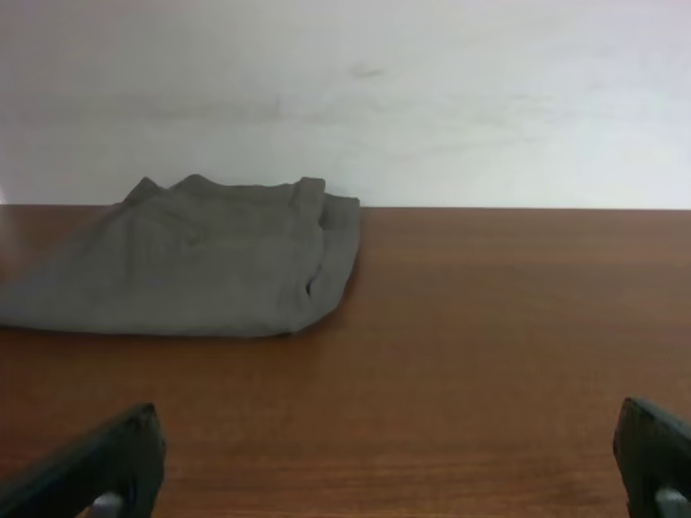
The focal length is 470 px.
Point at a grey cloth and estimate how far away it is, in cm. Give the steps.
Pixel: (210, 259)
Opposite edges: (50, 253), (354, 258)
Span in pixels = √((354 − 50)² + (258 − 253)²) = 304 px
Real span ≈ 30.6 cm
Distance = focal length × real span / span in pixels = 470 × 30.6 / 304 = 47.3 cm
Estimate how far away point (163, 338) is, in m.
0.394
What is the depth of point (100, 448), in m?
0.075
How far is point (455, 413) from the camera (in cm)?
32.5
